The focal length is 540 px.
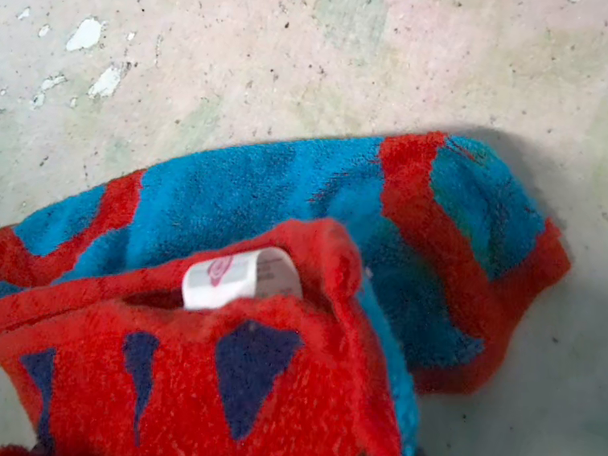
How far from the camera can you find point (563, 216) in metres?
0.16

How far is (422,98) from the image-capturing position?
7.59 inches

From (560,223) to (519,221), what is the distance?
0.02 metres

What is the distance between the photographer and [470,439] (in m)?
0.16

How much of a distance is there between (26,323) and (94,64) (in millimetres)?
132

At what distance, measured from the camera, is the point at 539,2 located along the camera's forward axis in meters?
0.18

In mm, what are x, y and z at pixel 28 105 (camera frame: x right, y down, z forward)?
(-137, -60, 292)

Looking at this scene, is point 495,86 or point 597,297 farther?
point 495,86

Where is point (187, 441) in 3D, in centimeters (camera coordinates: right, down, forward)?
(-2.8, 5.0, 15.2)

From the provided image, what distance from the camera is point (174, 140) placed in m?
0.24

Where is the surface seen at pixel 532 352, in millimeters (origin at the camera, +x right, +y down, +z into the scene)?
(69, 34, 158)

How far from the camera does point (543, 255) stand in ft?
0.51

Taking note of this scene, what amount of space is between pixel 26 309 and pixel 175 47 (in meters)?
0.12

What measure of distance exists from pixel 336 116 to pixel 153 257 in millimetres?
83

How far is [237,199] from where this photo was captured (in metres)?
0.21

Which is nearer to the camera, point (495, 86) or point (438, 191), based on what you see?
point (438, 191)

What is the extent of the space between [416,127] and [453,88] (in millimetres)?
19

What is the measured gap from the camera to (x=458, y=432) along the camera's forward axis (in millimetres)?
163

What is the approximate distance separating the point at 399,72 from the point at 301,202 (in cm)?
5.9

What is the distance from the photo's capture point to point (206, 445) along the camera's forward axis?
0.15 m
